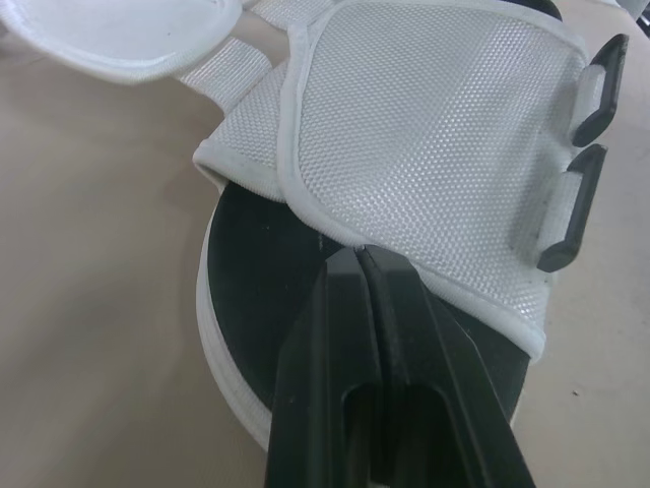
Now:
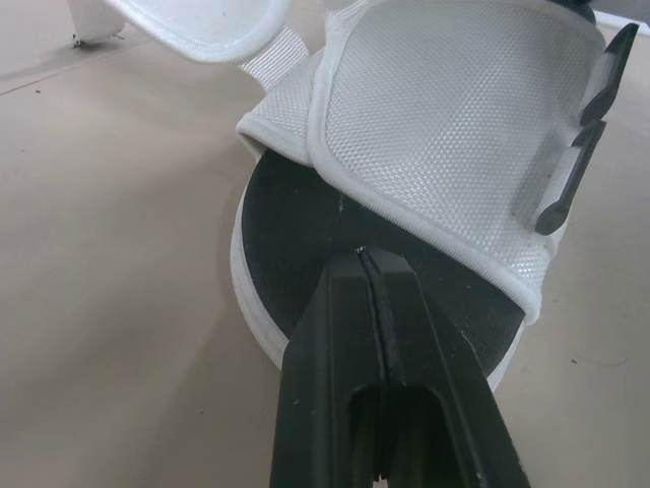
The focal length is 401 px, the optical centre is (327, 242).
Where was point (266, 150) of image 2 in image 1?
[230, 184]
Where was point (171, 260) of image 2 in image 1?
[136, 312]
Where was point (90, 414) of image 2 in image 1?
out of view
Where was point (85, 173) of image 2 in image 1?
[31, 212]
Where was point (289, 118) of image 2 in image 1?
[256, 143]
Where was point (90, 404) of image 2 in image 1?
out of view
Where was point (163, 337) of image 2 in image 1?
[133, 407]
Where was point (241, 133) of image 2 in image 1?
[199, 164]
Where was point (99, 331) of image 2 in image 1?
[58, 409]
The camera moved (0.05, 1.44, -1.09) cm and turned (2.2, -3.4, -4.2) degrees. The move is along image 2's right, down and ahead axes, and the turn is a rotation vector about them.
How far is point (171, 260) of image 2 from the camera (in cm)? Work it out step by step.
Match in image 1: (136, 312)
Lens distortion: small
With the camera's turn undone = (136, 312) rotated by (-2.2, 3.4, 4.2) degrees = (158, 313)
Parallax in y = 313 - 260 = 53 px
Pixels from centre = 313 - 242 = 71 px
Depth = (focal length × move down - pixels from centre × move ahead) / parallax = (401 × 1.44 - 71 × (-1.09)) / 53 = (577.44 - (-77.39)) / 53 = 654.83 / 53 = 12.4 cm
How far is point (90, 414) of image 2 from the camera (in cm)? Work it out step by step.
Match in image 1: out of view, so can't triangulate
Estimated depth ≈ 9.1 cm
